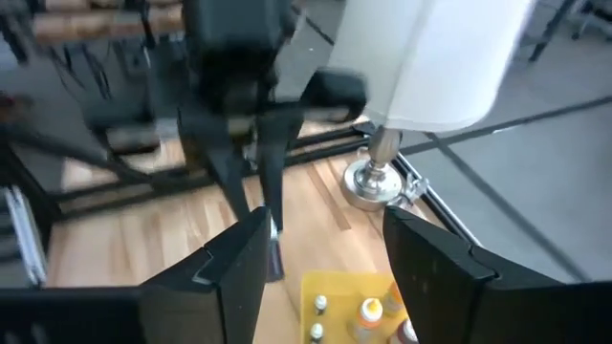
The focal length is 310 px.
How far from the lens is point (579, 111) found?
101.18 inches

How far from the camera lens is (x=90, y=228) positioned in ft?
1.934

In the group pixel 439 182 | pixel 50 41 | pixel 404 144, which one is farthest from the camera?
pixel 404 144

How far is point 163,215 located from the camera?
2.041 feet

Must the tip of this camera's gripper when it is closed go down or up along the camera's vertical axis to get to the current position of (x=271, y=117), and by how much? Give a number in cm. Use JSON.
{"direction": "up", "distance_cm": 5.4}

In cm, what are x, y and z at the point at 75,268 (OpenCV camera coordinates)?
(-39.7, 17.3, 53.2)

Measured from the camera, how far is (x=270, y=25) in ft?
0.548

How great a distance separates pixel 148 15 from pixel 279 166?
144.5 centimetres

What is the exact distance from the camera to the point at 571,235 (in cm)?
166.9

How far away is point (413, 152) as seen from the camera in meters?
2.097

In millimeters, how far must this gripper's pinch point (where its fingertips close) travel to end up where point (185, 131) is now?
121

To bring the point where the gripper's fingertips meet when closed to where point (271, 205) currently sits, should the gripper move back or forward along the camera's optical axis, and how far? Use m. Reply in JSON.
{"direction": "forward", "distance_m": 0.087}

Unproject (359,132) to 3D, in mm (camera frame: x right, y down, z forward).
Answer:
(145, -98, 817)

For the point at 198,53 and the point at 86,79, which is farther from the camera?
the point at 86,79

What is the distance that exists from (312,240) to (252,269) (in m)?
0.532

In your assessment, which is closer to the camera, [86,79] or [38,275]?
[38,275]

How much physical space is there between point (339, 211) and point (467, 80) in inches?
14.16

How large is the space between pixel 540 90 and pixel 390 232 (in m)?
3.497

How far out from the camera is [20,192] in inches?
20.29

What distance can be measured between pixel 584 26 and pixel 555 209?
3155 mm

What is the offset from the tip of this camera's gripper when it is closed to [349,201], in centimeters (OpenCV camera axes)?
(8.7, 4.9, 55.8)

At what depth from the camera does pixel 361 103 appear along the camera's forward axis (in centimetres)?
22.7

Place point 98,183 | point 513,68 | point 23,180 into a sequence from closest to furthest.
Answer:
point 23,180 → point 98,183 → point 513,68

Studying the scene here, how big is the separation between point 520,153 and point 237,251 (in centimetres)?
257.8

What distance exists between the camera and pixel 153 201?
0.645 m

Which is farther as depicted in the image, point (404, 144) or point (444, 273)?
point (404, 144)

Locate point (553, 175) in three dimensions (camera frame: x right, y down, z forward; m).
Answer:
(1.627, 0.039, 2.001)
